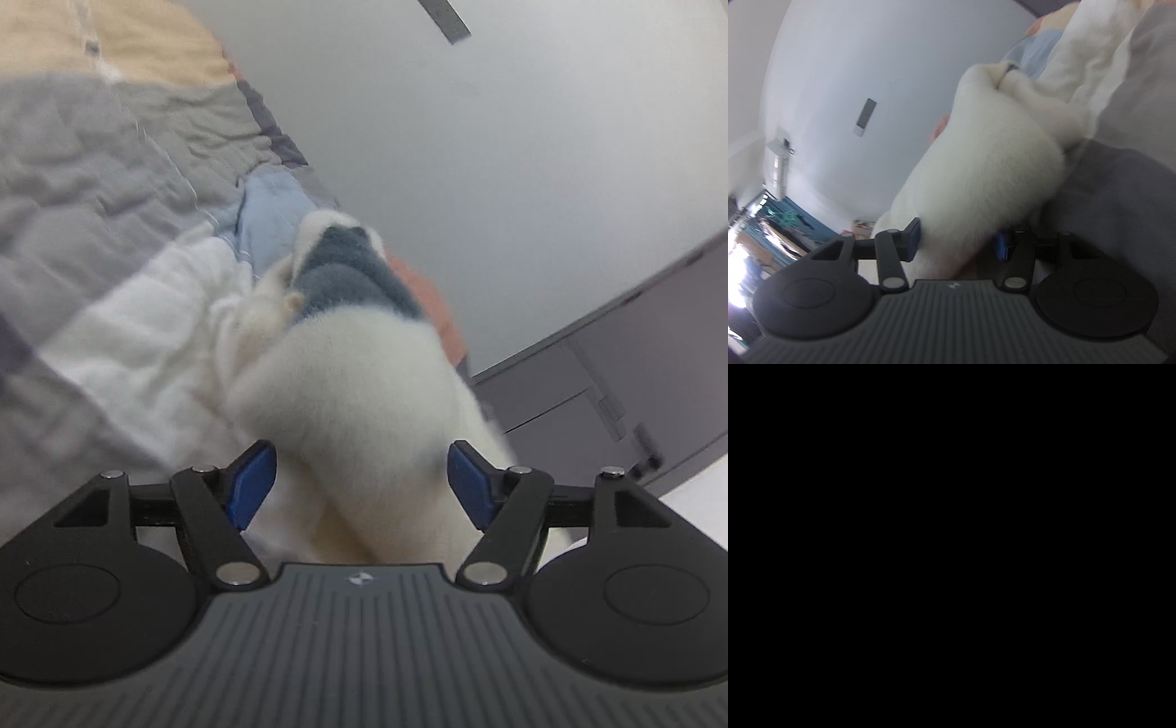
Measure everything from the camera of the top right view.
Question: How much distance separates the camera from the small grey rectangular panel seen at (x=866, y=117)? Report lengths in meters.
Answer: 1.530

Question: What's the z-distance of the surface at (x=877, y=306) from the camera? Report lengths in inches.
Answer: 1.8

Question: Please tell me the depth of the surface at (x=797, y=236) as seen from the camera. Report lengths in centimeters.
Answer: 152.9

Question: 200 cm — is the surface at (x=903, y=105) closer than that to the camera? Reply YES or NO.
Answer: YES

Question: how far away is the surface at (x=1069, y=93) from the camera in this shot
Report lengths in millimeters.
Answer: 144

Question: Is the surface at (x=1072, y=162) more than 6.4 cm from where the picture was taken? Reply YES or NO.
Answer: YES

